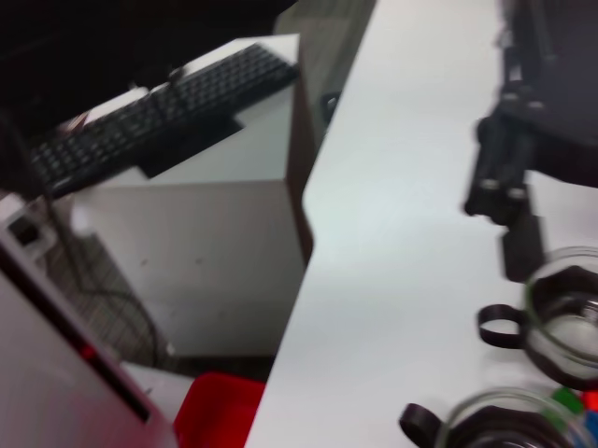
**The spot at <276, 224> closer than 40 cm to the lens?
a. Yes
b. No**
b.

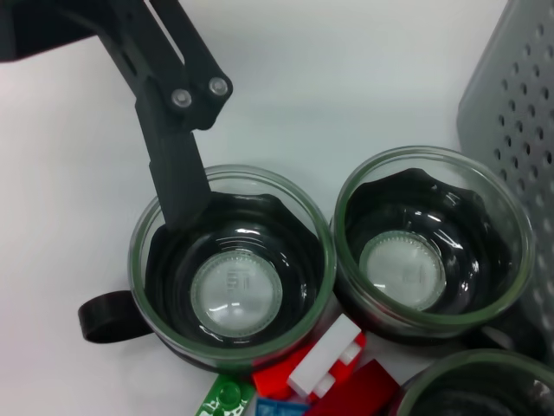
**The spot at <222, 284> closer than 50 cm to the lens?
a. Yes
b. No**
a.

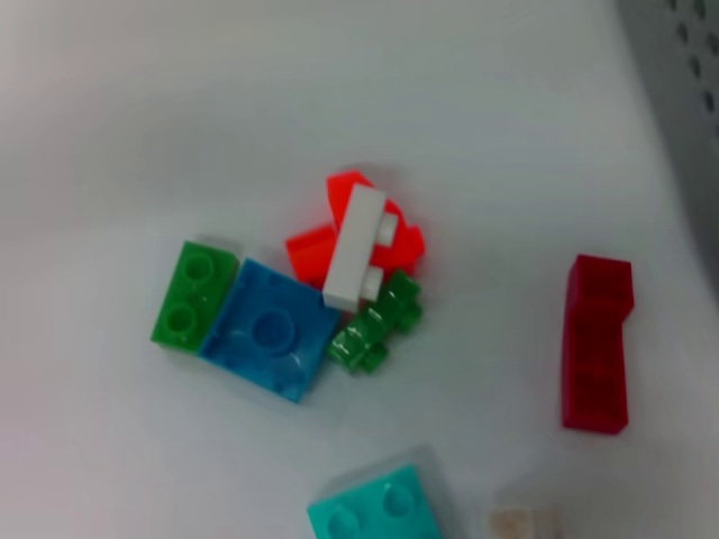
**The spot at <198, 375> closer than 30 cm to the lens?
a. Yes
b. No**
a.

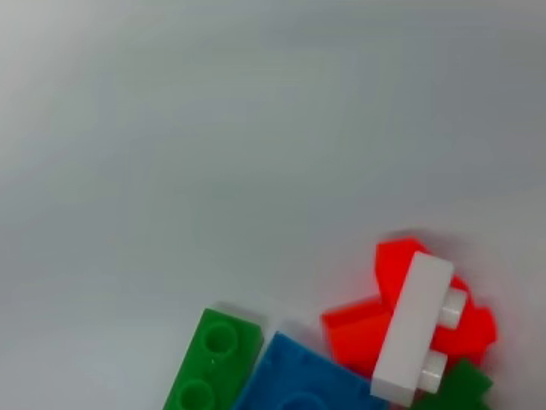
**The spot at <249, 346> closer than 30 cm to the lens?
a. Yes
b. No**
a.

